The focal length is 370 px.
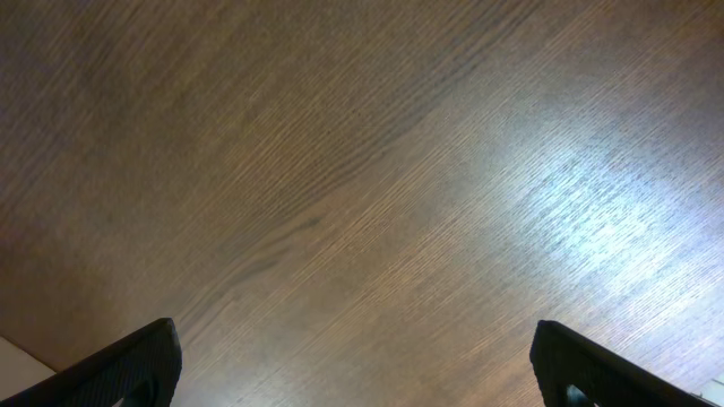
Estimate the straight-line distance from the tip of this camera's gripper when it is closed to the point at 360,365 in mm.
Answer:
258

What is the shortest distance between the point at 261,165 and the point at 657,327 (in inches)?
14.47

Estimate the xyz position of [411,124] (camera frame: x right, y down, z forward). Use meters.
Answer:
(0.038, -0.055, 0.263)

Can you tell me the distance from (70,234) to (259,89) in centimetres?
18.9

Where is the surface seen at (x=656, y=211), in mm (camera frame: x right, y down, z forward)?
(236, 8, 288)

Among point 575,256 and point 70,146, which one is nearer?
point 70,146

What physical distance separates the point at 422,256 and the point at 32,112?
0.30 metres

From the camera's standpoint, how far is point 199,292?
301 millimetres

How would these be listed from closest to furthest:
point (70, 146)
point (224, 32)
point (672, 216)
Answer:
point (224, 32), point (70, 146), point (672, 216)

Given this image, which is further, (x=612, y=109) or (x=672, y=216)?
(x=672, y=216)

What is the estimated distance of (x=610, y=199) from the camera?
284 millimetres

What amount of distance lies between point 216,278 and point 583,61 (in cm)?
31.8

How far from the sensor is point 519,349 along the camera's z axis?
32.6 cm

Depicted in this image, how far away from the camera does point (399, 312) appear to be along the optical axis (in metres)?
0.31

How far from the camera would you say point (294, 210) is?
0.922 ft

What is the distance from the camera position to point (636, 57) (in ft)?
0.83

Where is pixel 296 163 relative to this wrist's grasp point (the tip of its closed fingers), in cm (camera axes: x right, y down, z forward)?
(-4.5, -6.3, 17.5)

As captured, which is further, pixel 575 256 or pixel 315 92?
pixel 575 256

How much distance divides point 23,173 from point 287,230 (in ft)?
0.65

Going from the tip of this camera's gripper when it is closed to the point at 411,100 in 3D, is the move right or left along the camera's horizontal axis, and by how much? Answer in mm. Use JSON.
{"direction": "right", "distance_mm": 37}

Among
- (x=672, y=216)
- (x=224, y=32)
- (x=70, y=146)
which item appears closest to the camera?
(x=224, y=32)

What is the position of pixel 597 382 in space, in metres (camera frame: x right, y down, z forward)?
(0.046, 0.035, 0.070)

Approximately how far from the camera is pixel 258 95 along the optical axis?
25.4 centimetres

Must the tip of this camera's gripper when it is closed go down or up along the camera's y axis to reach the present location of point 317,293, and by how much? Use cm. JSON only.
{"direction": "down", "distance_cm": 4.1}

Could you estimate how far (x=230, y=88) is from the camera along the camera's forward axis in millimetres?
253

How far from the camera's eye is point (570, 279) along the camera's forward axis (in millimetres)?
305

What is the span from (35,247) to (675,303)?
0.53 meters
